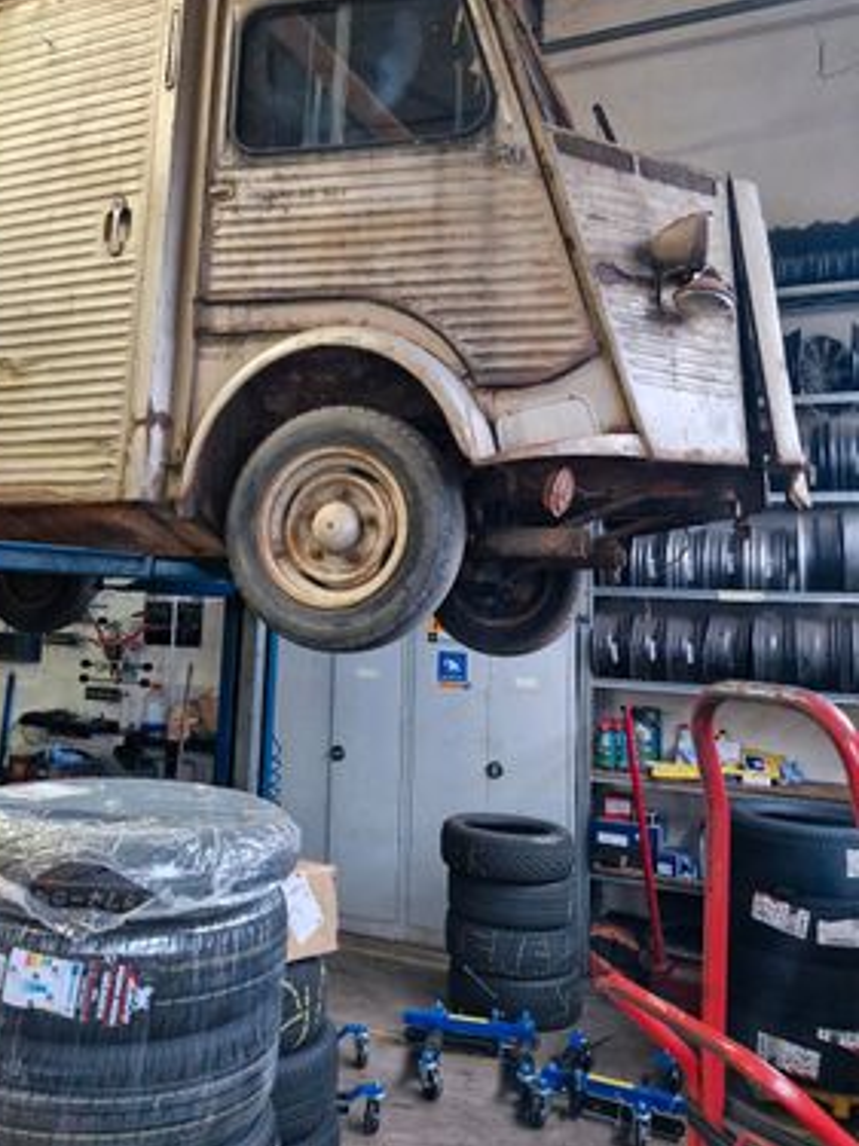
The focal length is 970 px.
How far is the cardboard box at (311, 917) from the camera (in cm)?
247.9
